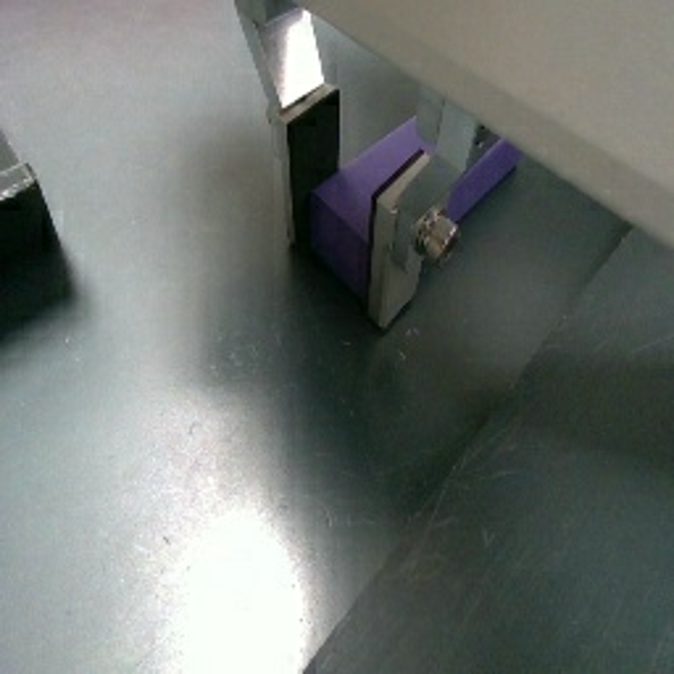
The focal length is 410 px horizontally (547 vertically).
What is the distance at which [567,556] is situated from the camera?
0.244 feet

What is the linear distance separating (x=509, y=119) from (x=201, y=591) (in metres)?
0.101

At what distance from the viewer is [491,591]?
77 mm

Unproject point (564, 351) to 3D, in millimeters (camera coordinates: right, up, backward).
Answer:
(69, -3, -119)

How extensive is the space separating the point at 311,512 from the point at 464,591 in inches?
1.74

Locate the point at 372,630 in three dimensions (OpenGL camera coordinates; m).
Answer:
(0.009, -0.046, -0.085)

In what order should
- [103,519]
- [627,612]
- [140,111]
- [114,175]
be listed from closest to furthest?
[627,612], [103,519], [114,175], [140,111]

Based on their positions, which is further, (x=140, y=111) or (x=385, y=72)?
(x=385, y=72)

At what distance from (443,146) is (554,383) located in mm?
57

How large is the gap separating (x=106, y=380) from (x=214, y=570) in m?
0.058

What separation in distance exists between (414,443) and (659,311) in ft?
0.236

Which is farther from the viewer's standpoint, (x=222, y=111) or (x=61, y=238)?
(x=222, y=111)

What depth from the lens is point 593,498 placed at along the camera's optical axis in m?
0.080

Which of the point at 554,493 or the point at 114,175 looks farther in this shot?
the point at 114,175

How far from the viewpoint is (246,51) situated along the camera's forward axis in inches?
8.89

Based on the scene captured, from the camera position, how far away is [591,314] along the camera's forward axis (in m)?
0.126

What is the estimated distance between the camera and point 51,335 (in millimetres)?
134

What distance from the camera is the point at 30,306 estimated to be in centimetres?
14.0

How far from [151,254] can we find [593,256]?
0.561 ft

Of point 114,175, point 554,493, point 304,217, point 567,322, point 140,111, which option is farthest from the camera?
point 140,111

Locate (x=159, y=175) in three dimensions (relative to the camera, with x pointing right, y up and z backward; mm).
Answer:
(-73, 52, -174)

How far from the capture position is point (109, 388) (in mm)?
126

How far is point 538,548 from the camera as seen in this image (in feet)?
0.257
